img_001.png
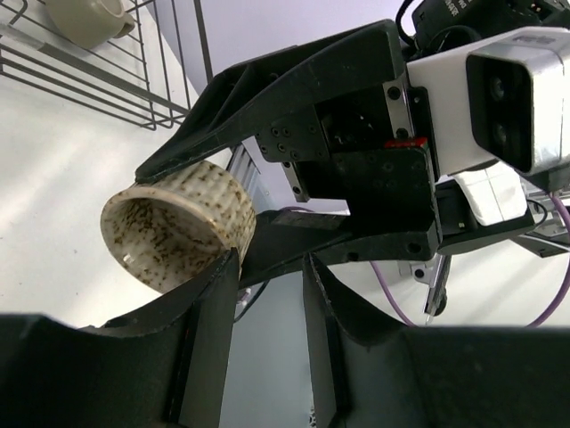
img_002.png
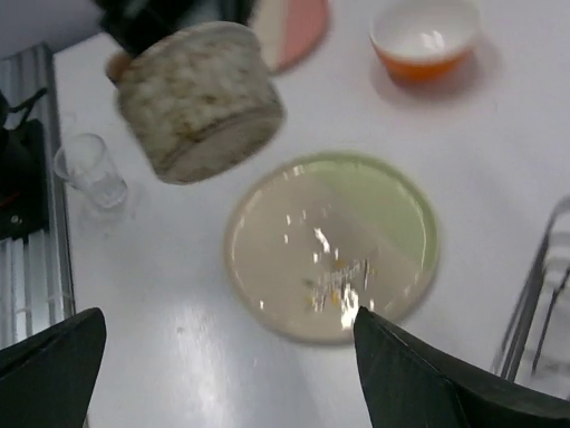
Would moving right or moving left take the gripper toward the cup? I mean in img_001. left
